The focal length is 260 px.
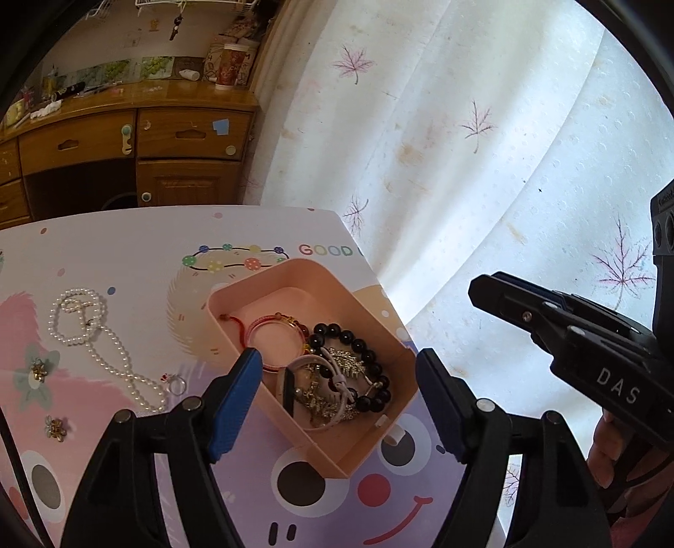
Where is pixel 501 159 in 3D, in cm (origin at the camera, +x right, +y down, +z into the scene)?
(19.5, -14.9, 23.2)

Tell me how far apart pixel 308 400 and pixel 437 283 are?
0.768ft

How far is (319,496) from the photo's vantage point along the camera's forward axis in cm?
16.1

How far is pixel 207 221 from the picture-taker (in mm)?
310

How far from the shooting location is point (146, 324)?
0.641ft

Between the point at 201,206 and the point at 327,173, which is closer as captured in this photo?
the point at 201,206

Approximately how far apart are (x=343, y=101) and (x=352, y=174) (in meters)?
0.13

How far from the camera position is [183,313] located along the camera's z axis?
0.22 meters

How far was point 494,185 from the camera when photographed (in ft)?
0.81

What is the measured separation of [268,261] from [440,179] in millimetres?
230

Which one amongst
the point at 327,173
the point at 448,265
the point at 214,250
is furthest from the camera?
the point at 327,173

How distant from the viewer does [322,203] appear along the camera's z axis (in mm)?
471

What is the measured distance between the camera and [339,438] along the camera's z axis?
0.20 m

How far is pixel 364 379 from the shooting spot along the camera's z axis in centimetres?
24.1

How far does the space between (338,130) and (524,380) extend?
0.43 metres

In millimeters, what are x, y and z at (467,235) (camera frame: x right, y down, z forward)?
(167, -64, 295)

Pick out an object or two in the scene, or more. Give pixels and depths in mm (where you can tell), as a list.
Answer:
- leaf-patterned curtain (464, 148): 245 mm
- pearl necklace (101, 337)
- red cord bracelet (270, 329)
- small ring (177, 384)
- black bead bracelet (358, 342)
- pink box (295, 274): 275 mm

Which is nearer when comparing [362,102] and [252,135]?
[362,102]
